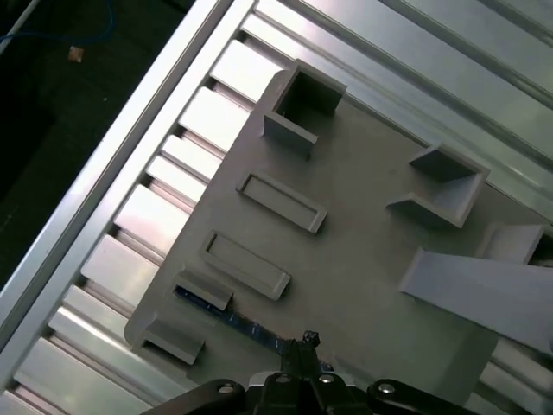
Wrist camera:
| nearer item, pixel <43, 111> vs pixel <428, 372> | Pixel <428, 372>. |
| camera-to-pixel <518, 16> distance | 0.24 m. |
| pixel <345, 239> depth (from camera) | 0.22 m. |
